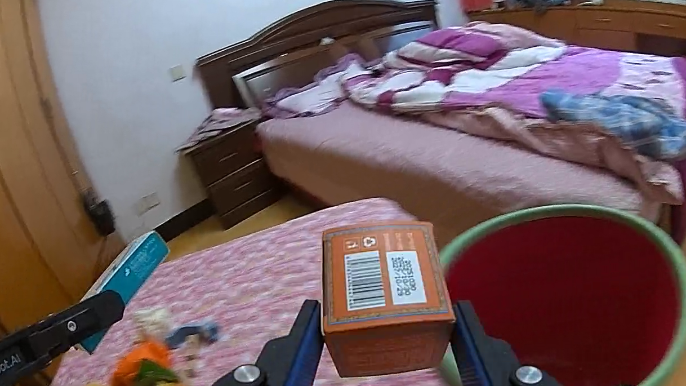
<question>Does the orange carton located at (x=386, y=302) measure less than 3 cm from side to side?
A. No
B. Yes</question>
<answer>A.</answer>
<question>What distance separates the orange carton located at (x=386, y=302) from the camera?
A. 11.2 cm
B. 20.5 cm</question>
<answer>A.</answer>
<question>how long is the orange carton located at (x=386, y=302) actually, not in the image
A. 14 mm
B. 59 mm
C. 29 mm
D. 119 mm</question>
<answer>B.</answer>
